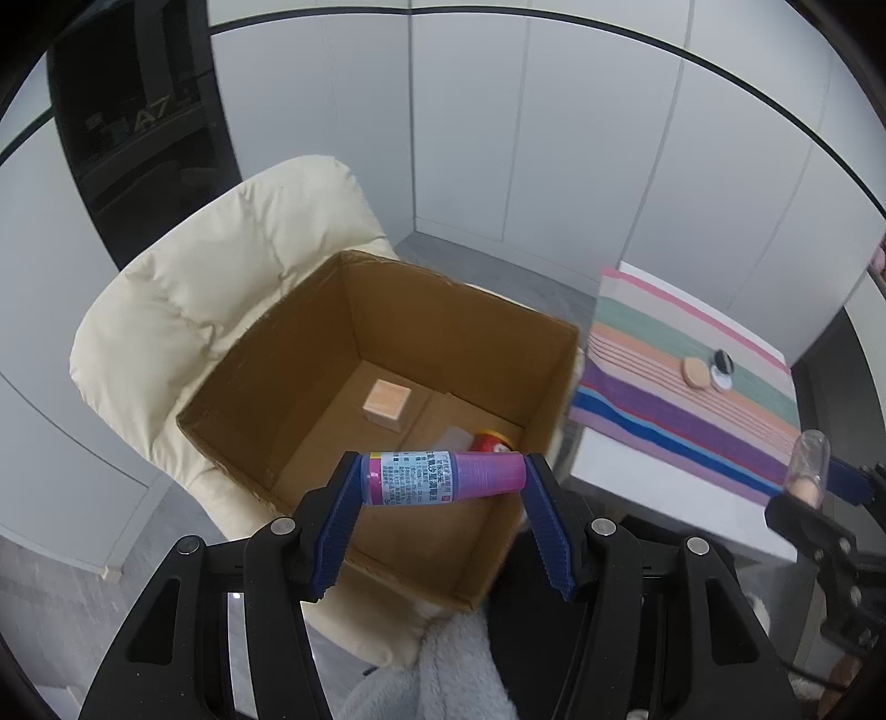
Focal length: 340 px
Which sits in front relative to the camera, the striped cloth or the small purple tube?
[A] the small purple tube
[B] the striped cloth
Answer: [A] the small purple tube
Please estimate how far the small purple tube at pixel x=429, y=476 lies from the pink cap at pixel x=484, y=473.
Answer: 0.019 m
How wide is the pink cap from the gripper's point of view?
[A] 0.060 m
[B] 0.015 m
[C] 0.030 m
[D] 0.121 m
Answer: [B] 0.015 m
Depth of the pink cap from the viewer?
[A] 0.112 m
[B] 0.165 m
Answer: [A] 0.112 m
